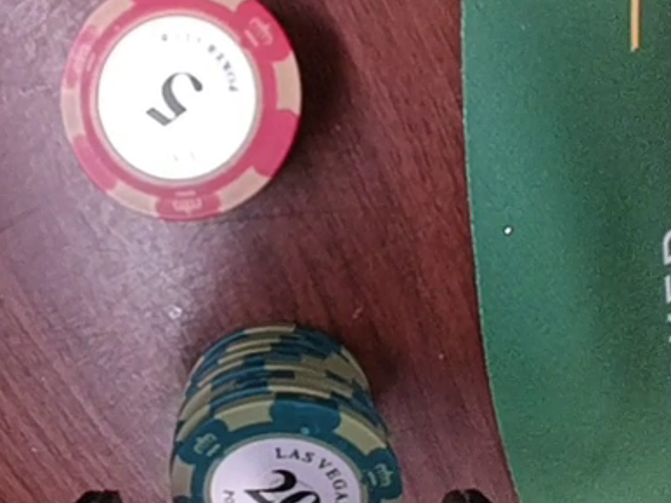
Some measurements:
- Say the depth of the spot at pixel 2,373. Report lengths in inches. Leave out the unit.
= 4.8
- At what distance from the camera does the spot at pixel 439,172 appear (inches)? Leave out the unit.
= 4.4
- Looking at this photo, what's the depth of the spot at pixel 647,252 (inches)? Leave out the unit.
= 4.5
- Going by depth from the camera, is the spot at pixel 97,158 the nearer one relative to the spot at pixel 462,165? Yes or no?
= yes
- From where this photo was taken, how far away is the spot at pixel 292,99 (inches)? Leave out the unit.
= 3.4
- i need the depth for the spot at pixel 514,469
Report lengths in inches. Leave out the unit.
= 5.0
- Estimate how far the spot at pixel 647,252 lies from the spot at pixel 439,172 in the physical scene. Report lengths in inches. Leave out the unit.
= 1.9
